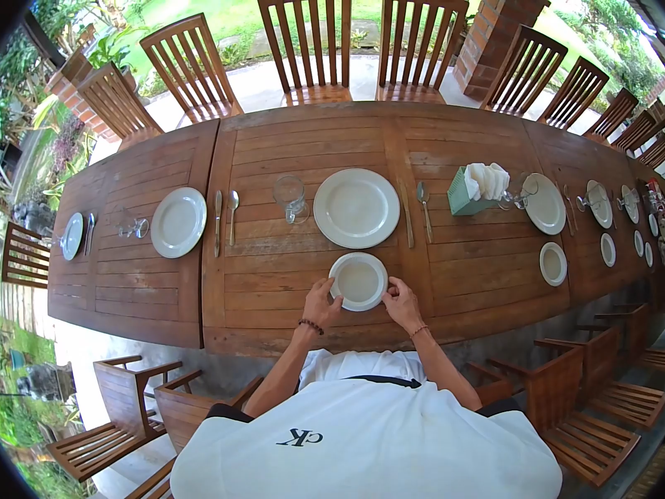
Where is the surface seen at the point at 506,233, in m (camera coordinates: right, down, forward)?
(0.523, -0.046, 0.641)

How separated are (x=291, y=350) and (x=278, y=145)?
0.595 metres

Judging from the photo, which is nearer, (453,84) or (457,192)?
(457,192)

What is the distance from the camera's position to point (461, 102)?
1618 millimetres

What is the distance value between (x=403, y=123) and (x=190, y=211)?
723mm

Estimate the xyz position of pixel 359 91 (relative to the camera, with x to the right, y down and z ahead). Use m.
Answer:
(0.201, -1.247, 1.736)

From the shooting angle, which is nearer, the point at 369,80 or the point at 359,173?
the point at 359,173

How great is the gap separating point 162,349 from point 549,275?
2050 mm

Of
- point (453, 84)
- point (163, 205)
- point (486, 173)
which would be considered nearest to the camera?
point (486, 173)

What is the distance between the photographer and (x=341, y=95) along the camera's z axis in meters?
1.191

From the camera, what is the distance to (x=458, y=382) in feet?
1.278

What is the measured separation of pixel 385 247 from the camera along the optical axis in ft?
2.154

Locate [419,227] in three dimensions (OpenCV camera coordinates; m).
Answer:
(0.236, -0.060, 0.667)

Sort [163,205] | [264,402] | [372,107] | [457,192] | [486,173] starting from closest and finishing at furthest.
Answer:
[264,402], [486,173], [457,192], [163,205], [372,107]

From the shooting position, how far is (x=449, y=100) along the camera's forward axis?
1.713 m

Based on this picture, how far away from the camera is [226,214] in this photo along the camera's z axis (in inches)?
27.51

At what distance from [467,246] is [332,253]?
379 millimetres

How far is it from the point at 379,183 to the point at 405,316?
1.181 feet

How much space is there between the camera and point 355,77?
1794mm

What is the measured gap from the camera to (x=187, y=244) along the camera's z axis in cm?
66.3

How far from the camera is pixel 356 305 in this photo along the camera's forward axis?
0.612 m

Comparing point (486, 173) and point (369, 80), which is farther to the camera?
point (369, 80)

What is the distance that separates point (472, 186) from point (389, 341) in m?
0.423
